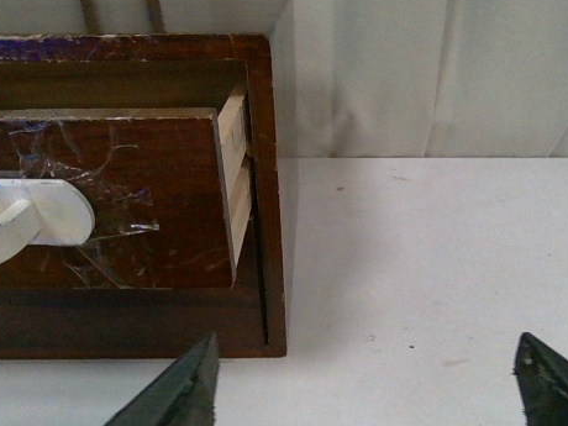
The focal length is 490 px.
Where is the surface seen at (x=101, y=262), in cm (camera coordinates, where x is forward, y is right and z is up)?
(21.7, -7.8, -2.2)

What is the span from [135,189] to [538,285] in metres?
0.355

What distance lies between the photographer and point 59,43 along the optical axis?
243 mm

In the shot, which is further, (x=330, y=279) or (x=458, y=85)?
(x=458, y=85)

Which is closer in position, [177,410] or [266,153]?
[177,410]

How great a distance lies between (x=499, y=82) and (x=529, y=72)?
0.034 m

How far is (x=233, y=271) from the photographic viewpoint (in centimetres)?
22.4

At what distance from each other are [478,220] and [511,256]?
0.220 ft

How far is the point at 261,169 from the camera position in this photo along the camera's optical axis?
10.60 inches

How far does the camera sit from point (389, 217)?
517 millimetres

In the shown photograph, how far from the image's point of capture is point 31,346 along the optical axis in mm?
343

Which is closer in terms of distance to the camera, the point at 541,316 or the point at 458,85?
the point at 541,316

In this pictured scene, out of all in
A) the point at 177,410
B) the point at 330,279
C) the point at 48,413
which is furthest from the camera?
the point at 330,279

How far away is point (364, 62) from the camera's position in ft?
1.883

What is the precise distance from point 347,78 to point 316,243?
225 millimetres

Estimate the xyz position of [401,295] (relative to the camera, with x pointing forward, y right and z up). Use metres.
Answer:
(0.402, 0.098, -0.069)

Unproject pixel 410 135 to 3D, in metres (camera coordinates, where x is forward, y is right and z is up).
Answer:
(0.626, 0.163, 0.100)

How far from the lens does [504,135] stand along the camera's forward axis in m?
0.615

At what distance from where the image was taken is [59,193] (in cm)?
19.6

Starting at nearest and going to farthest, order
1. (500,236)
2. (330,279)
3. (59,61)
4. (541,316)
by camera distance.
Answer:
(59,61), (541,316), (330,279), (500,236)

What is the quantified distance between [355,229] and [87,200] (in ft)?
1.103

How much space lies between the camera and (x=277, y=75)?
0.267m

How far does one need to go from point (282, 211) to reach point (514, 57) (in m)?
0.405
